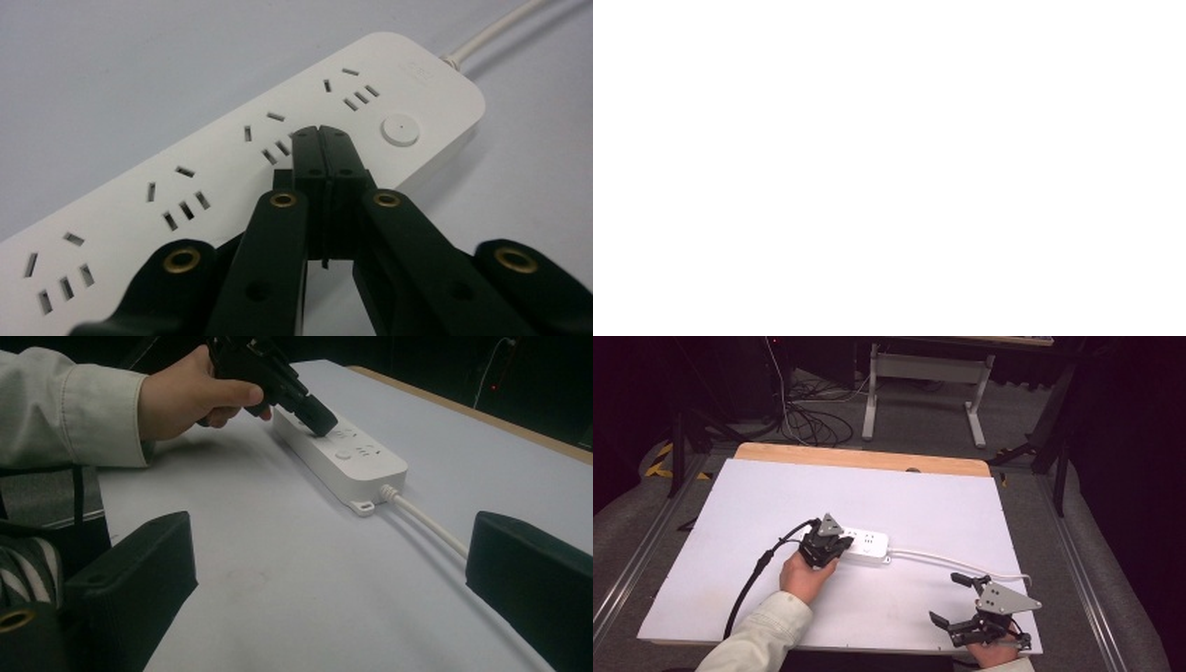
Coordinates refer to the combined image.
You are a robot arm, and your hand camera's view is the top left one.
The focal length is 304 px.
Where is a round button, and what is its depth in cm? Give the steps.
Pixel: (400, 130)
Endpoints: (382, 130), (419, 130)
Apparent size = 419 - 382 = 37 px
Actual size: about 1.5 cm
Depth = focal length * actual size / apparent size = 304 * 1.5 / 37 = 12.3 cm
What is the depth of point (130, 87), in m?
0.18
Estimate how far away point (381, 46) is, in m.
0.15
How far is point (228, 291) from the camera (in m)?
0.05
